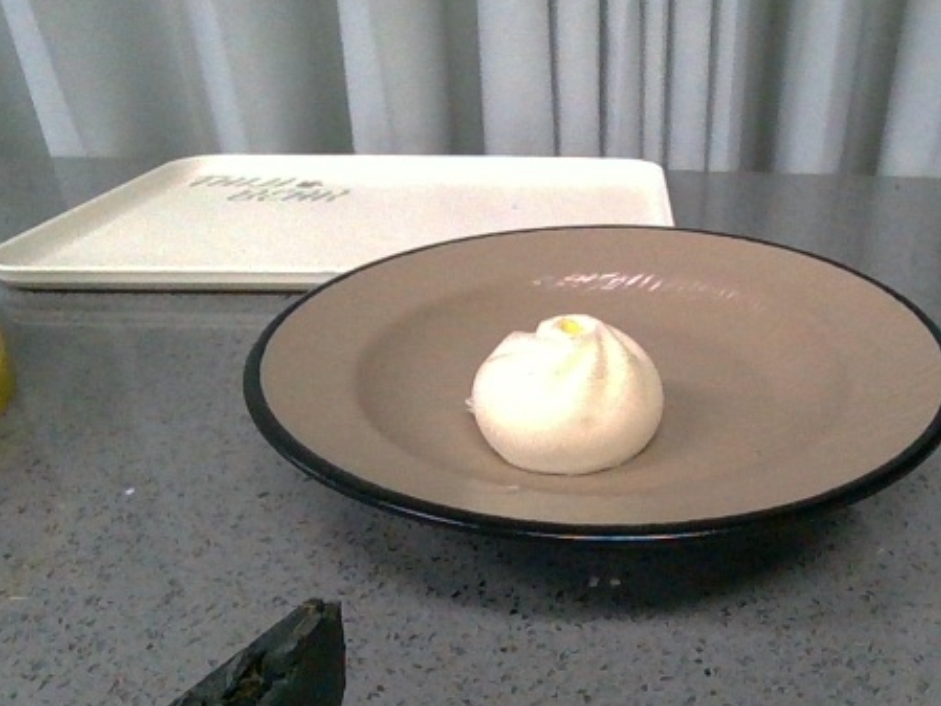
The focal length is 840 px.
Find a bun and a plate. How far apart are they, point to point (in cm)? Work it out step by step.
Bun: pixel (566, 396), depth ≈ 23.3 cm
Plate: pixel (805, 378), depth ≈ 29.5 cm
Offset in the image plane ≈ 8.3 cm
Depth offset = 29.5 - 23.3 = 6.2 cm
Straight-line distance = sqrt(offset in the image plane^2 + depth offset^2) = sqrt(8.3^2 + 6.2^2) = 10.4 cm
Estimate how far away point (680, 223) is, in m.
0.558
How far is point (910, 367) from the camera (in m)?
0.265
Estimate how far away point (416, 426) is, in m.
0.275
